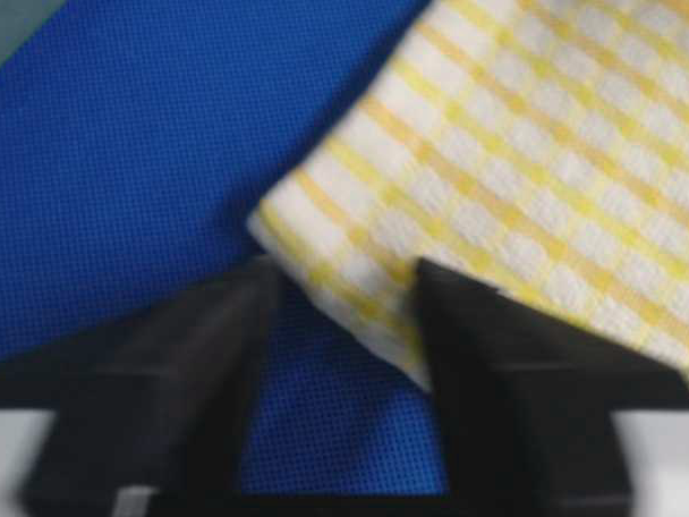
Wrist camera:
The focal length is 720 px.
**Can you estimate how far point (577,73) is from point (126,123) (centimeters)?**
That's roughly 11.2 cm.

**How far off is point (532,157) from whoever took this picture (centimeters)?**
The depth is 18.0 cm.

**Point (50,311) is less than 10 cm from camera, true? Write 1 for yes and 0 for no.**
0

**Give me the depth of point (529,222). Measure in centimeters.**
Approximately 17.6 cm.

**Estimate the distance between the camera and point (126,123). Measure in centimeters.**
About 17.7 cm from the camera.

